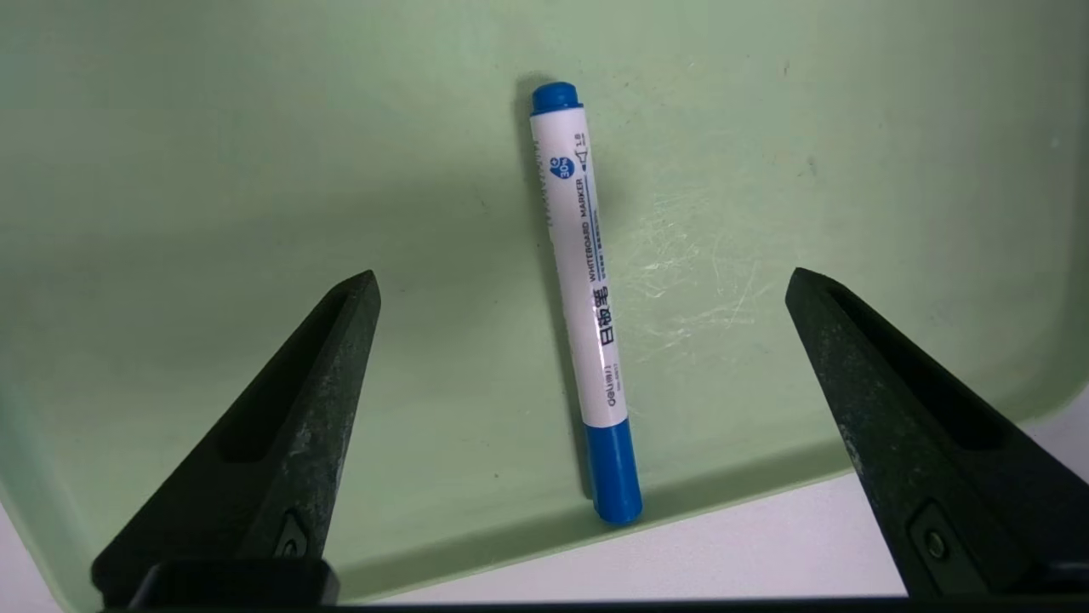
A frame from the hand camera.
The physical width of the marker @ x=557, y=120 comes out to 15 mm.
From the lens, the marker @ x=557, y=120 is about 155 mm away.
